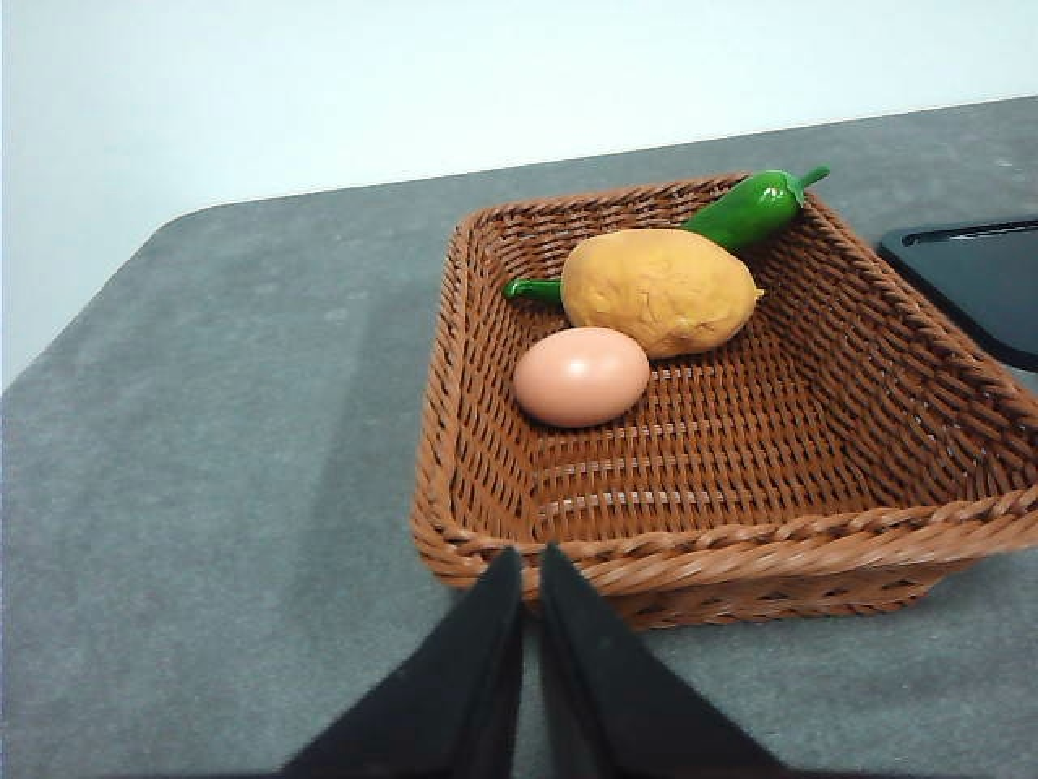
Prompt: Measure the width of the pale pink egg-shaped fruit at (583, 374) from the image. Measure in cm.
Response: 5.9 cm.

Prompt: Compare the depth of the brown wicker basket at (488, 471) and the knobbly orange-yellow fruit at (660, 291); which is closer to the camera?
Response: The brown wicker basket.

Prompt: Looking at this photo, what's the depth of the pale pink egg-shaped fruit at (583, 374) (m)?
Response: 0.307 m.

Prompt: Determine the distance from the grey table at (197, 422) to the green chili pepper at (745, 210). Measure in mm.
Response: 304 mm.

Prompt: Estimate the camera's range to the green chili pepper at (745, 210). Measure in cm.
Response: 38.1 cm.

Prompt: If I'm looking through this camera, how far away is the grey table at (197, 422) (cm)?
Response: 38.4 cm.

